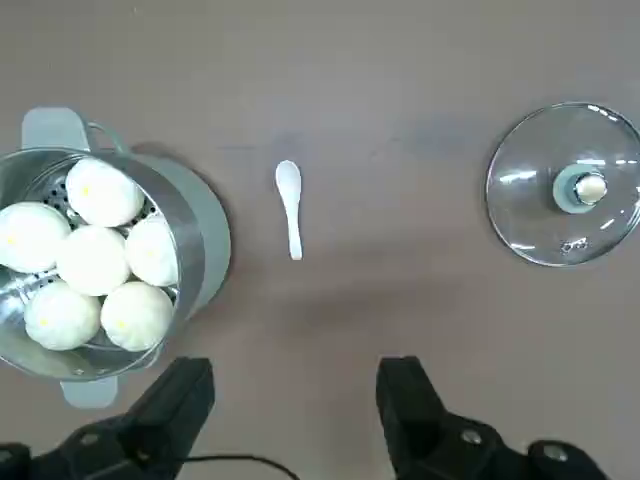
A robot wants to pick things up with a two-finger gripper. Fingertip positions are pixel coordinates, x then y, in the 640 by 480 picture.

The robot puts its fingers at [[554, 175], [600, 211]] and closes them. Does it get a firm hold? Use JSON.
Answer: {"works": true}

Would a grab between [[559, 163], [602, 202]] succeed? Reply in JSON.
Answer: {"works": true}

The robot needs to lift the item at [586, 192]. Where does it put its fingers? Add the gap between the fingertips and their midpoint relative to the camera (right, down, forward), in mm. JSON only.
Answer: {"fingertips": [[556, 215], [605, 168]], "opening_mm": 89, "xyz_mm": [356, -72, 530]}

